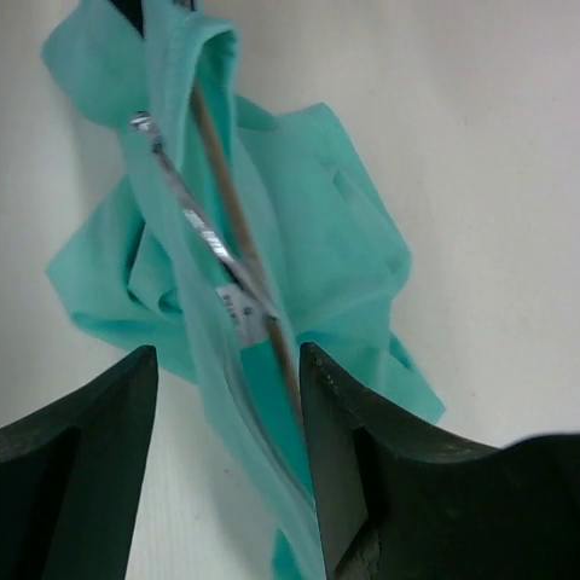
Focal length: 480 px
To be level with the t-shirt at x=340, y=255, the gripper must still advance 14.6 cm.
The left-right offset of the t-shirt at x=340, y=255 with respect to the end effector is 7.0 cm to the right.
